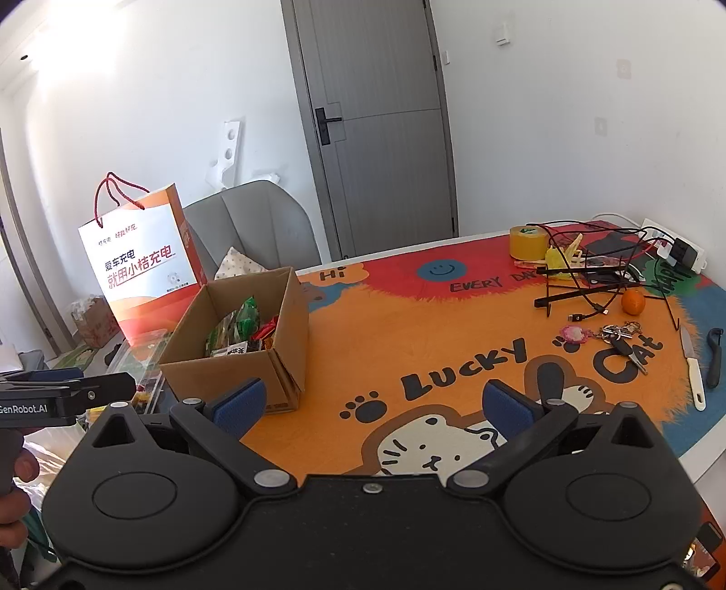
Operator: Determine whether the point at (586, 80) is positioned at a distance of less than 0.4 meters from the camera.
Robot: no
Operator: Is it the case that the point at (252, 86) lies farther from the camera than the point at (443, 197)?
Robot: no
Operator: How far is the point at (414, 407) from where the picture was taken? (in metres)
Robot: 0.35 meters
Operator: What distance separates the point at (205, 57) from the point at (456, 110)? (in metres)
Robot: 1.50 meters
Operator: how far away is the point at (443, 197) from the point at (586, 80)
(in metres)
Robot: 1.43 meters
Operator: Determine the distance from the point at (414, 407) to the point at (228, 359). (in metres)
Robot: 0.20 meters
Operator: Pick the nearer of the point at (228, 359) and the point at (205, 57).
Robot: the point at (228, 359)
